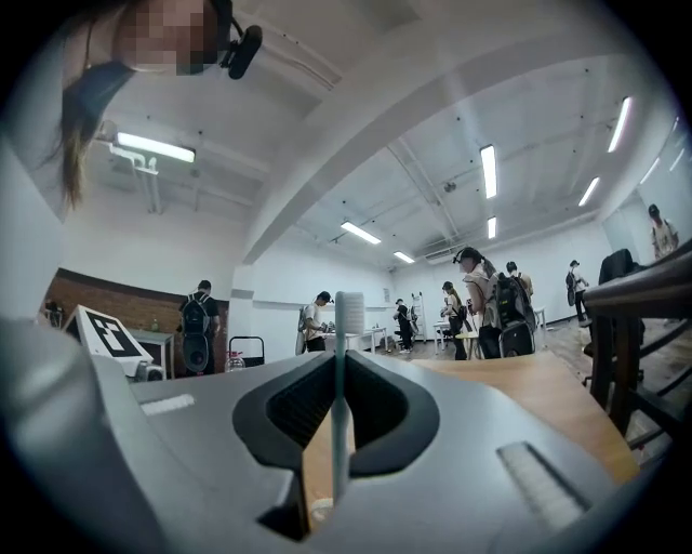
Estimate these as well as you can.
Q: Does the gap between the lens and point (x=287, y=334) exceed 4 m?
A: No.
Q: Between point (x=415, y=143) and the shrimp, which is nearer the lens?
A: There isn't a shrimp in this view.
Q: How far from the camera would you say point (x=435, y=166) is in metres?
A: Approximately 2.31 m.
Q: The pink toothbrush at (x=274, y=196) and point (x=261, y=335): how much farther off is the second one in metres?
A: This photo doesn't show any pink toothbrush.
